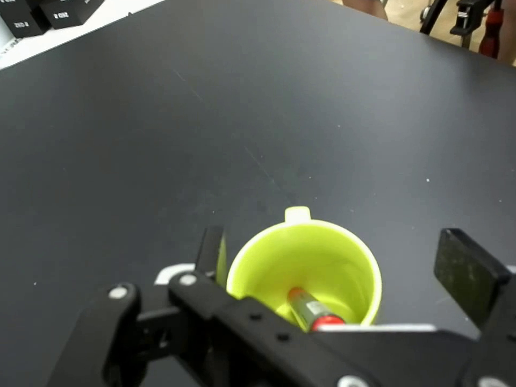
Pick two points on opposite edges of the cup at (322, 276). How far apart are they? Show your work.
Actual size ≈ 8.4 cm
Edges: (248, 241), (380, 304)
Apparent size = √((380 - 248)² + (304 - 241)²) = 146 px
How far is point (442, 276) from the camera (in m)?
0.156
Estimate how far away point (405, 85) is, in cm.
47.8
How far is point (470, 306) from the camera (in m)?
0.135
